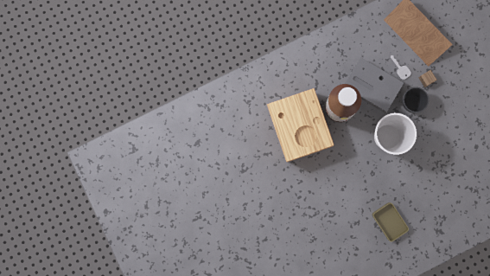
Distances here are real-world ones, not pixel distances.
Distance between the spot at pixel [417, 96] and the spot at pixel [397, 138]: 9.3 centimeters
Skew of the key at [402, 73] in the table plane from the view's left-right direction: 55 degrees
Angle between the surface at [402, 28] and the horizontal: 36 degrees
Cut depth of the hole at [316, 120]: 0.5 centimeters
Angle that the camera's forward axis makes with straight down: 6 degrees
